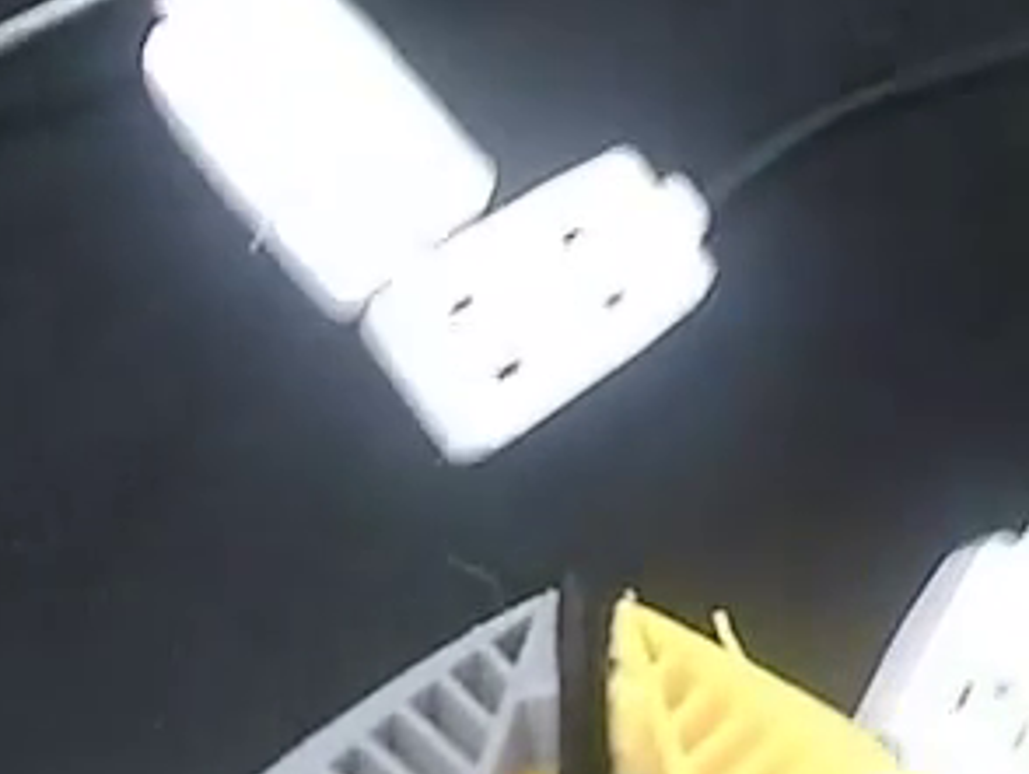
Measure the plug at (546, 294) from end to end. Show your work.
Real size ≈ 5.8 cm
Edges: (402, 391), (696, 195)
Size in the image = √((696 - 402)² + (391 - 195)²) = 353 px
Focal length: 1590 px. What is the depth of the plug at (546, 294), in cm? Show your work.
Distance = focal length × real size / size in the image = 1590 × 5.8 / 353 = 26.1 cm
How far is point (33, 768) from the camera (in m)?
0.227
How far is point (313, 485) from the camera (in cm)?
24.7
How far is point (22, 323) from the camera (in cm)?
23.7
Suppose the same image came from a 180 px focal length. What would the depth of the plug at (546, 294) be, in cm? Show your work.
Distance = focal length × real size / size in the image = 180 × 5.8 / 353 = 3.0 cm
